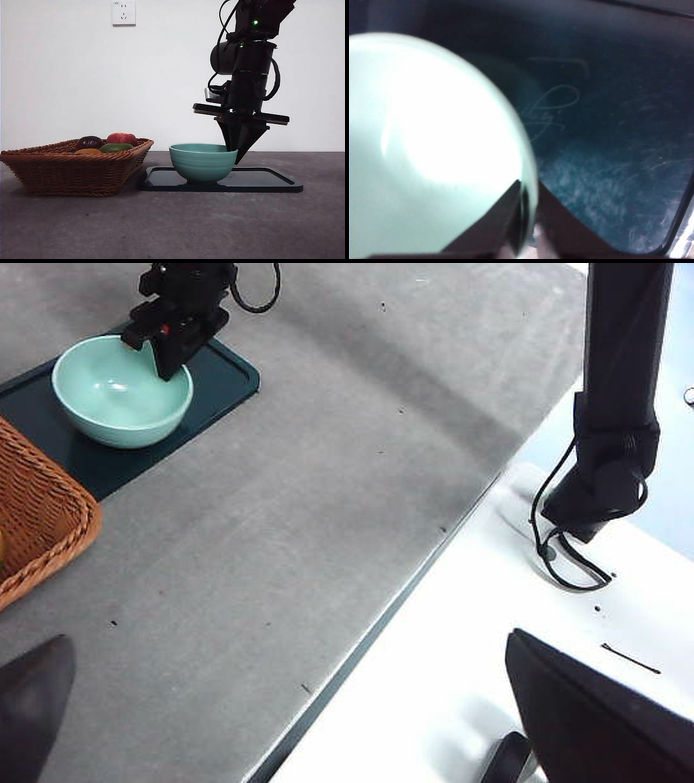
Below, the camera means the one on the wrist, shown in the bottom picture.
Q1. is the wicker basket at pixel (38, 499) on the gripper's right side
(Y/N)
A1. N.

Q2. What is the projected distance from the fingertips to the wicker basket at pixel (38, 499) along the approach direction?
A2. 33.5 centimetres.

